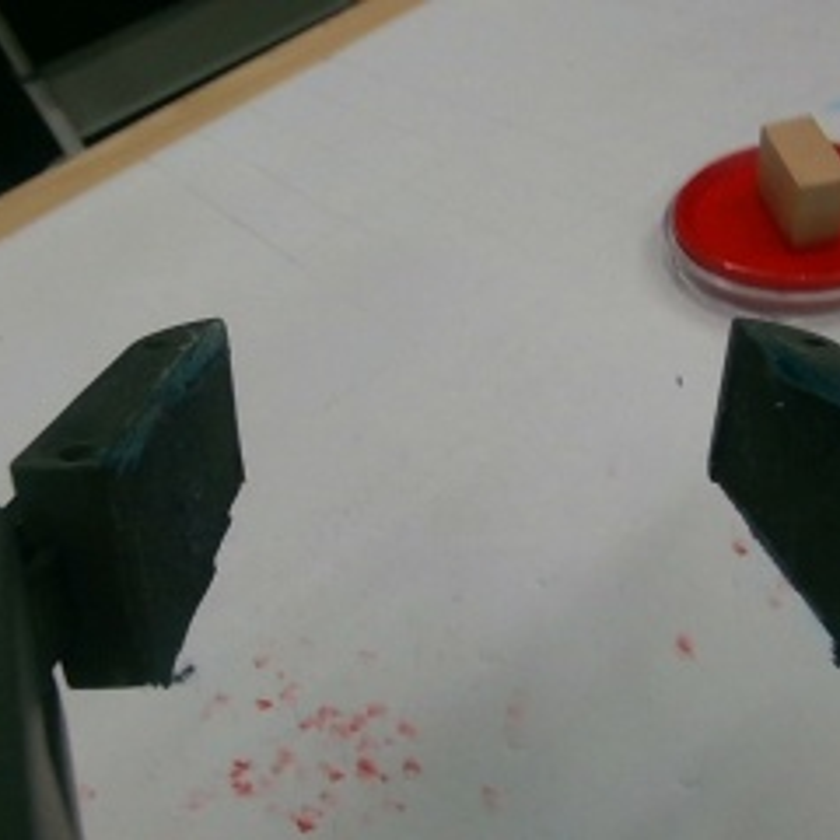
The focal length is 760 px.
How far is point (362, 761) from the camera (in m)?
0.17
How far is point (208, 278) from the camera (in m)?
0.31
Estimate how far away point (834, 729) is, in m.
0.15
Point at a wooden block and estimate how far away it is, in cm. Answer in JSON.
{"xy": [806, 180], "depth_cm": 21.0}
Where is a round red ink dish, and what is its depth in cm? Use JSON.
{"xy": [733, 257], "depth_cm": 23.1}
